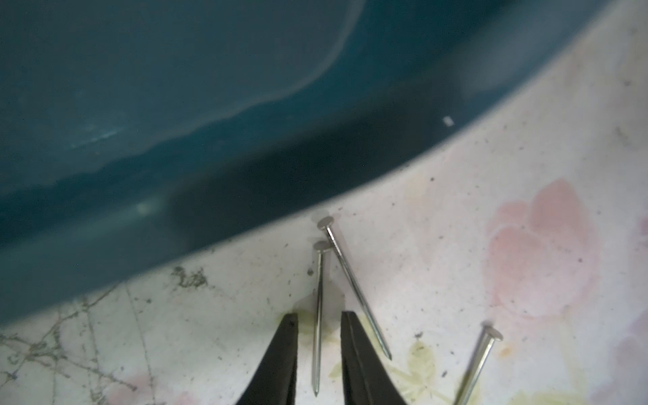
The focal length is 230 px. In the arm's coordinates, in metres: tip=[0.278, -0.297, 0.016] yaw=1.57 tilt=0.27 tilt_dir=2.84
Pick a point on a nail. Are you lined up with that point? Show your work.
Nail: pixel (325, 224)
Going straight down, the gripper lands at: (320, 319)
Error right in the image ≈ 0.002 m
Error up in the image ≈ 0.042 m
Image right, in the arm's axes = (cos(yaw), sin(yaw)) = (cos(1.57), sin(1.57)) = (0.001, 1.000)
Image up, in the arm's axes = (-sin(yaw), cos(yaw)) = (-1.000, 0.001)
Move = error right × image right + error up × image up = 0.002 × (0.001, 1.000) + 0.042 × (-1.000, 0.001) = (-0.042, 0.002) m
Target = tip + move = (0.278, -0.297) + (-0.042, 0.002) = (0.236, -0.295) m
Length of the move = √((-0.042)² + 0.002²) = 0.042 m
Lined up (within 0.02 m)? 0.042 ≥ 0.02, so no
